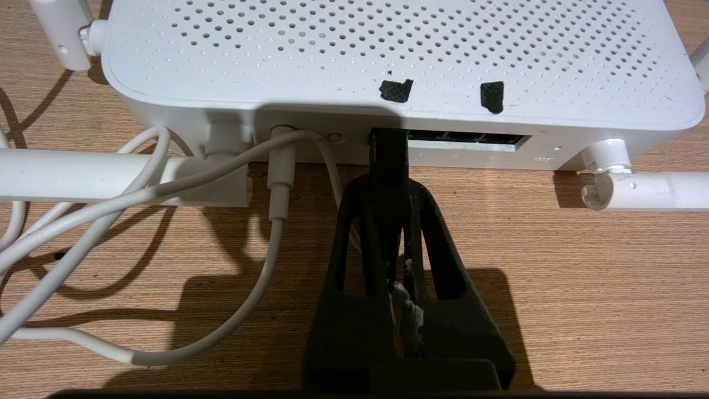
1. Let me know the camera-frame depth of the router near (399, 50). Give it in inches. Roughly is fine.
About 4 inches.
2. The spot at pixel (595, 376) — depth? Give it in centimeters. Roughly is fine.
About 12 centimeters.
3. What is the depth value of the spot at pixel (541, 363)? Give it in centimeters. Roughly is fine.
About 12 centimeters.
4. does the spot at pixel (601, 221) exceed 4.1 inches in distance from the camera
Yes.
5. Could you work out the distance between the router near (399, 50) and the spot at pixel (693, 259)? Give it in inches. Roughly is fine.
About 6 inches.
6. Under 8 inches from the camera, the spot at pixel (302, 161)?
Yes.
